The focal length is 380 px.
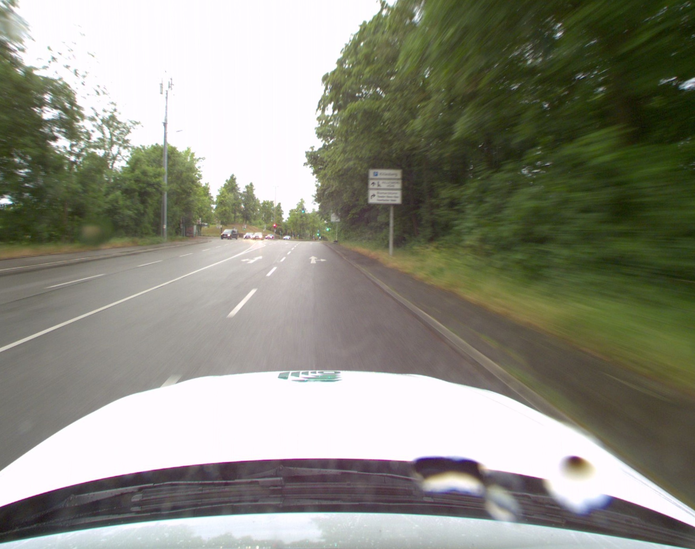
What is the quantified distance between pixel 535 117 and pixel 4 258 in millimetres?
20520

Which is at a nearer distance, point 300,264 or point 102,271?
point 102,271

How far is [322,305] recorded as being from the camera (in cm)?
776

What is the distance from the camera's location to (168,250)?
2629cm

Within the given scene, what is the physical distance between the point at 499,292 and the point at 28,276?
14.3 m

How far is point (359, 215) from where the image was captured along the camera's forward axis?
37.8 m

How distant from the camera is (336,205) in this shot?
31178 mm

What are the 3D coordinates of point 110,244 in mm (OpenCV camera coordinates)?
(-17192, -2098, 25788)

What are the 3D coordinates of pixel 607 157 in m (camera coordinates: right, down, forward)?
(3.33, -1.53, 5.27)

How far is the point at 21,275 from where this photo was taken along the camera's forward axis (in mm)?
12008

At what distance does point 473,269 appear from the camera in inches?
414

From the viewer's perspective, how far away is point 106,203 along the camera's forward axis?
97.4 feet

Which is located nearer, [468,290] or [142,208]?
[468,290]

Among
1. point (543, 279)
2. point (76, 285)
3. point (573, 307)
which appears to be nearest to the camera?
point (573, 307)

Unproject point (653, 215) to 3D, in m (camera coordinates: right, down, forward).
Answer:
(3.91, -0.79, 5.41)

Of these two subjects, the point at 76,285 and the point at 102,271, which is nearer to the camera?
the point at 76,285

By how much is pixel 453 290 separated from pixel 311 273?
18.3 feet

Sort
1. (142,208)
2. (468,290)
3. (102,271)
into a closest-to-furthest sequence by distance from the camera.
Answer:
1. (468,290)
2. (102,271)
3. (142,208)

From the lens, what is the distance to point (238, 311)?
7210mm

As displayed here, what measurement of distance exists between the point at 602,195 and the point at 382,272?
726cm

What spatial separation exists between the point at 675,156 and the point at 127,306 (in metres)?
9.25

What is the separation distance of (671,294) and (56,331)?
8.46 m

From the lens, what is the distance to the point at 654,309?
4970 mm
